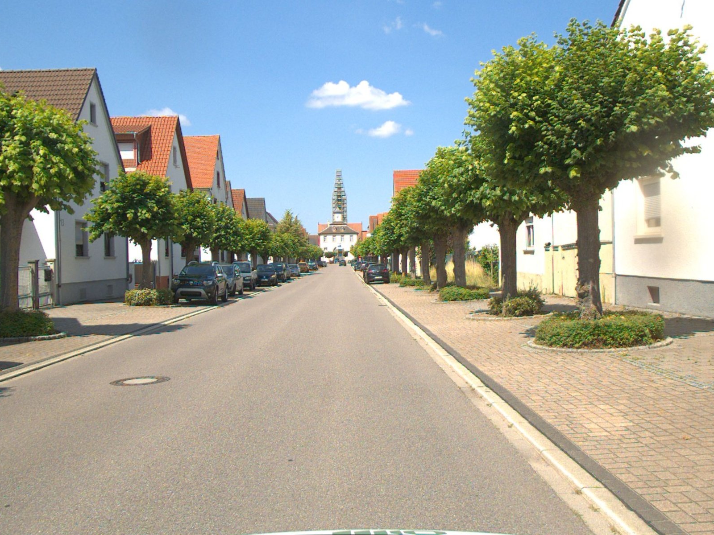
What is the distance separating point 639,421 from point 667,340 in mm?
5440

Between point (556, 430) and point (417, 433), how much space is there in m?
1.26

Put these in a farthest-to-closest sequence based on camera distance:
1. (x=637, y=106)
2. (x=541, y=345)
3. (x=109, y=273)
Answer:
1. (x=109, y=273)
2. (x=541, y=345)
3. (x=637, y=106)

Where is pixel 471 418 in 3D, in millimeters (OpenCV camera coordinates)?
(1132, 1421, 7137)

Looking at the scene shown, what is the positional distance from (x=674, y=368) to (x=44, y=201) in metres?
13.4

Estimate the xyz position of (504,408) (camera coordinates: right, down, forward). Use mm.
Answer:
(1539, 1403, 7548)

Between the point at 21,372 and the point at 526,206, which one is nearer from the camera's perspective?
the point at 21,372

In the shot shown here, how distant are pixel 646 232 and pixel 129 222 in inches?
681

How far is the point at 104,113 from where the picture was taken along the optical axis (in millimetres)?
32057

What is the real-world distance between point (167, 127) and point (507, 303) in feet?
107

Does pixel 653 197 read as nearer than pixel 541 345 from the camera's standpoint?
No

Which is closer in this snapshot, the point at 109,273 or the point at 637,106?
the point at 637,106

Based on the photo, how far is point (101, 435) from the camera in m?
6.44

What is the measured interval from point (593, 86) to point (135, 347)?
9.39m

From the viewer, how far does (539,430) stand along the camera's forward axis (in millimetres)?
6486

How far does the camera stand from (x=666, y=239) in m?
16.8

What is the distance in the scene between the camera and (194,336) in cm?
1549

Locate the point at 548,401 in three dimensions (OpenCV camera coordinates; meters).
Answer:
(2.03, 1.36, 7.68)

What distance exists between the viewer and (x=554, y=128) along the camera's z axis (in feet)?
36.9

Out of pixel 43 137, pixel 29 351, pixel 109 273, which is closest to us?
pixel 29 351

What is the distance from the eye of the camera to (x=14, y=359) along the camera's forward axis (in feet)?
40.1

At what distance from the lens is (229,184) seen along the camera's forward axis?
6758 centimetres

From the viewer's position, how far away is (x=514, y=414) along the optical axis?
716 cm
